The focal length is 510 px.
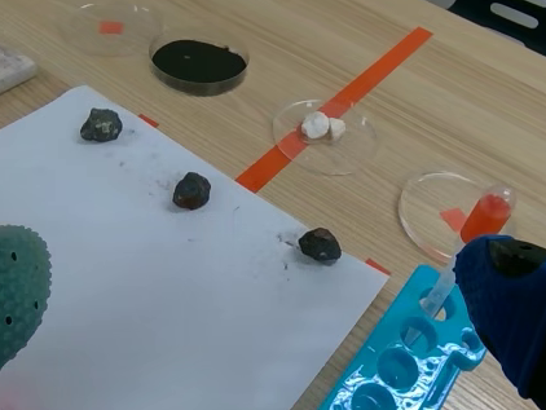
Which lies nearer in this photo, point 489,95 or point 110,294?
point 110,294

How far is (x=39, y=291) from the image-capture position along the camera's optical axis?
0.356 feet

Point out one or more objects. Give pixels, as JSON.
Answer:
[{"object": "red-bulbed dropper", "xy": [484, 214]}]

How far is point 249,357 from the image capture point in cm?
29.5

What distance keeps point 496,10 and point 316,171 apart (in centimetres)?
89.8

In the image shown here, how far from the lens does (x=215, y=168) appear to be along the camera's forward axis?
0.393 meters

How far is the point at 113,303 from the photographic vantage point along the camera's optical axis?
310 millimetres

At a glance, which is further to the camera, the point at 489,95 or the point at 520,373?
the point at 489,95

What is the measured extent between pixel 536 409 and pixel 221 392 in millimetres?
192

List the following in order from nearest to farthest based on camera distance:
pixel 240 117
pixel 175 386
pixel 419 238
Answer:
1. pixel 175 386
2. pixel 419 238
3. pixel 240 117

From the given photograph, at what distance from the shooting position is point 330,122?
16.74 inches

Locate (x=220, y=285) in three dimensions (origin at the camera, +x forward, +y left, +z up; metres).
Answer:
(0.326, 0.033, -0.052)

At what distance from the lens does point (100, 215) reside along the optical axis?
0.352m

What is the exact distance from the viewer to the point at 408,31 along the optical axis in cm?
56.4

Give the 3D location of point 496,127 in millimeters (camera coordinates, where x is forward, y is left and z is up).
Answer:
(472, -211, 74)

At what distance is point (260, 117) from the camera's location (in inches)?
17.29

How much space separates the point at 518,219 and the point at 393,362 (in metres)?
0.217

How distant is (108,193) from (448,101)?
32.5 cm
